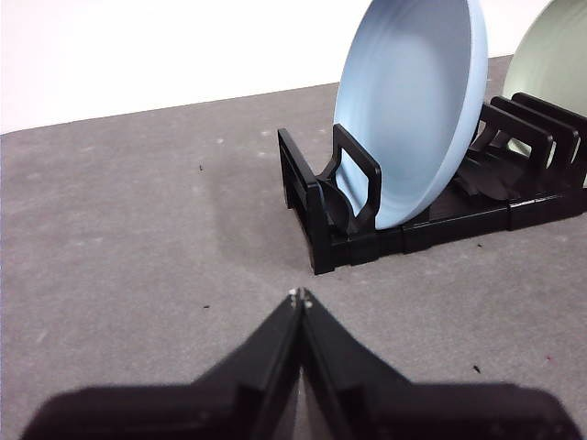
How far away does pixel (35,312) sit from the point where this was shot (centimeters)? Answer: 31 cm
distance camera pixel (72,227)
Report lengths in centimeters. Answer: 41 cm
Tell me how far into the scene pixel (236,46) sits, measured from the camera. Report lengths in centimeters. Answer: 72 cm
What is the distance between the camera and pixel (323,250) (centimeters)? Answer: 32 cm
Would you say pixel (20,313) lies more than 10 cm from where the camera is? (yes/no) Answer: Yes
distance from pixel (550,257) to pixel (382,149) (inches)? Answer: 6 in
